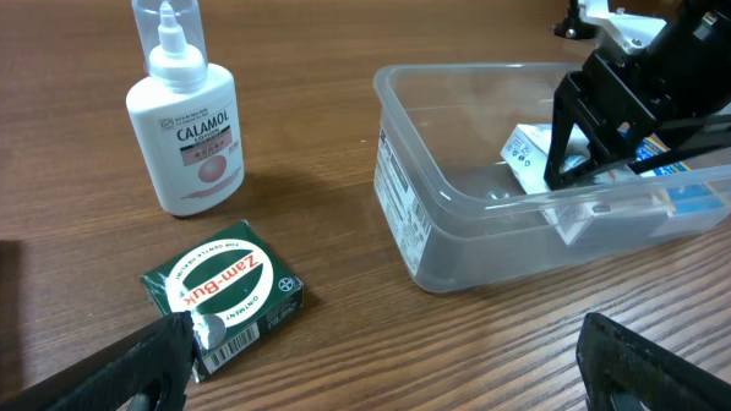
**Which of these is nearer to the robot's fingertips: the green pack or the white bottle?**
the green pack

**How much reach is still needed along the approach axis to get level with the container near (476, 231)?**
around 108 millimetres

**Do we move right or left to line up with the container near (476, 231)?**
right

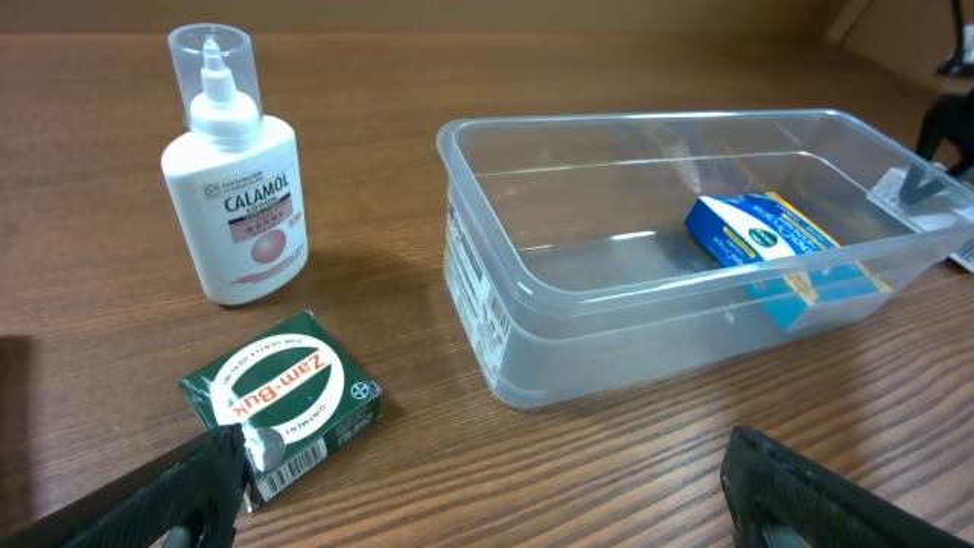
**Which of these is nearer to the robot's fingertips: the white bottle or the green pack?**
the green pack

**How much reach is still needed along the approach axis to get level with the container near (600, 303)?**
around 94 millimetres

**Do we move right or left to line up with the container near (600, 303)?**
right

